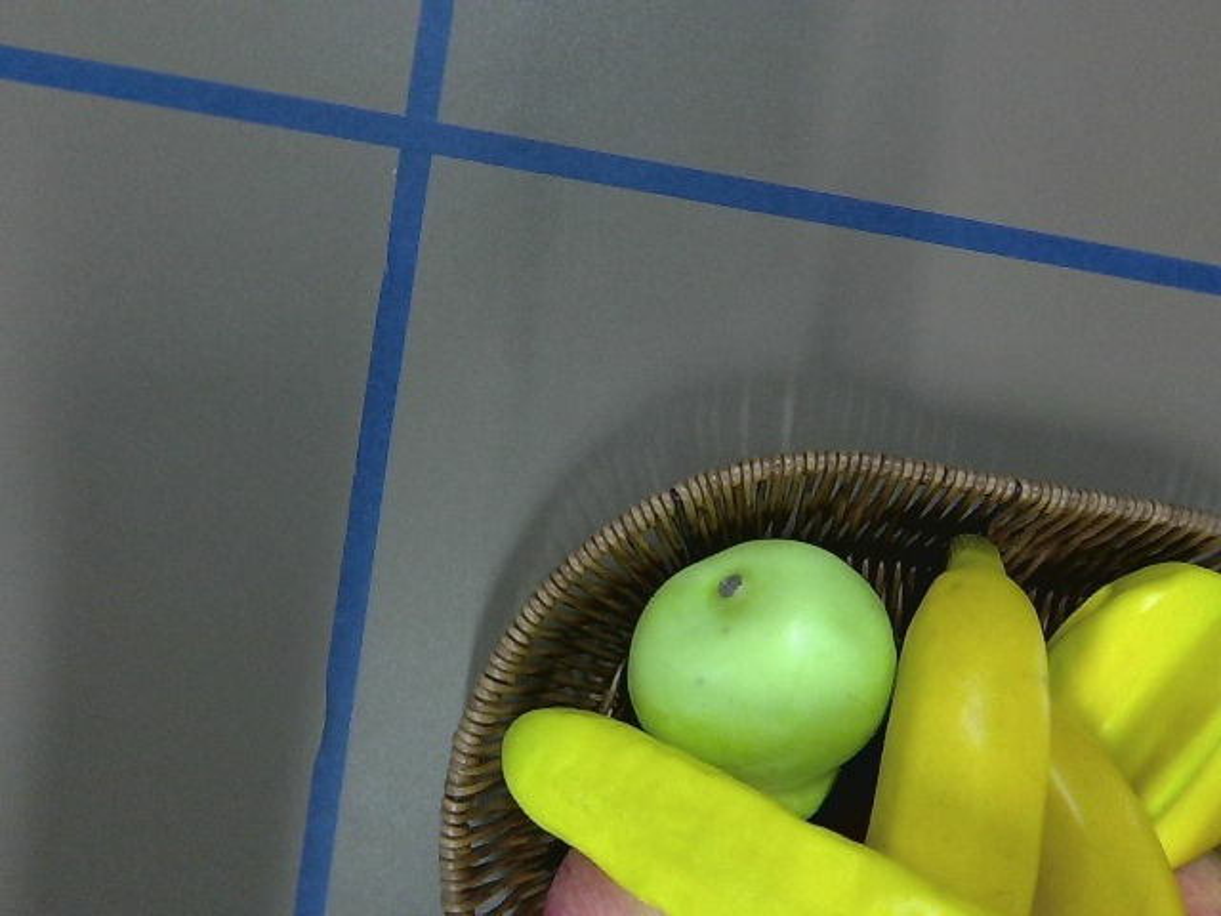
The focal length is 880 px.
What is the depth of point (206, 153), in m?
0.273
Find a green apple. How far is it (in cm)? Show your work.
Location: (764, 659)
Endpoints: (652, 595), (880, 719)
Size in pixels = sqrt((880 - 652)^2 + (719 - 595)^2) = 260 px
Physical size ≈ 7.1 cm
Distance = focal length * physical size / size in pixels = 880 * 7.1 / 260 = 24.0 cm
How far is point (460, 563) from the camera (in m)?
0.291
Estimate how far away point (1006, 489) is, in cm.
25.8
